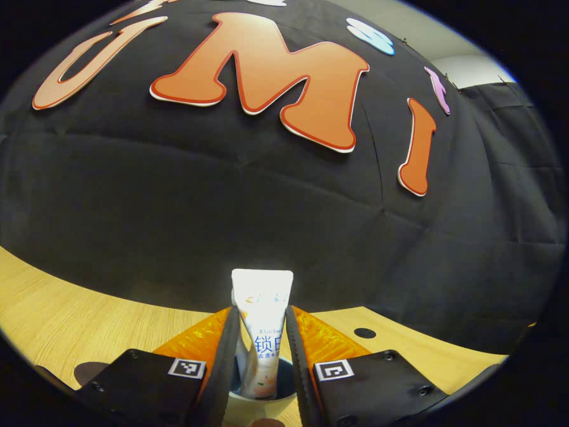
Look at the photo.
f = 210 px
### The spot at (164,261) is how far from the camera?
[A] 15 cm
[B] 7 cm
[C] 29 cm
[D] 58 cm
[C] 29 cm

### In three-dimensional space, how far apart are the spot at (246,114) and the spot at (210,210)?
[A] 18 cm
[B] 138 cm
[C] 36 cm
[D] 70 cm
[A] 18 cm

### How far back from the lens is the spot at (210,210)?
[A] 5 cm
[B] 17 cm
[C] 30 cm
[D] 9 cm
[C] 30 cm

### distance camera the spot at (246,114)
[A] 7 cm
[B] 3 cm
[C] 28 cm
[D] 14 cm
[C] 28 cm

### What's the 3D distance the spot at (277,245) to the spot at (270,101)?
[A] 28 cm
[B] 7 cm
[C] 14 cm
[A] 28 cm

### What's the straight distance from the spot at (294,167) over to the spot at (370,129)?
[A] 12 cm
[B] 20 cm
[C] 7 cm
[B] 20 cm

